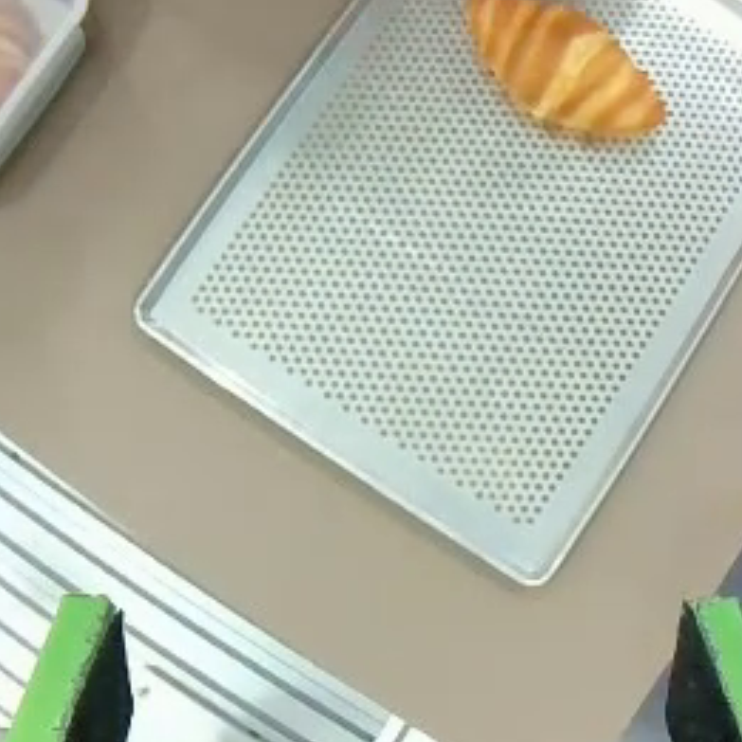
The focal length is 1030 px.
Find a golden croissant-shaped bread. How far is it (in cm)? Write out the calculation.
Pixel: (552, 58)
Opposite edges: (516, 107), (599, 24)
Apparent span = √((599 - 516)² + (107 - 24)²) = 117 px
Physical span ≈ 7.3 cm
Distance from the camera = focal length · physical span / apparent span = 1030 · 7.3 / 117 = 64.3 cm
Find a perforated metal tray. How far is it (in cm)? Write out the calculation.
Pixel: (456, 294)
Opposite edges: (300, 74), (700, 335)
Apparent span = √((700 - 300)² + (335 - 74)²) = 478 px
Physical span ≈ 30.8 cm
Distance from the camera = focal length · physical span / apparent span = 1030 · 30.8 / 478 = 66.4 cm
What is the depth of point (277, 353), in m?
0.637
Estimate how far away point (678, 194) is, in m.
0.646
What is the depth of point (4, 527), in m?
0.762
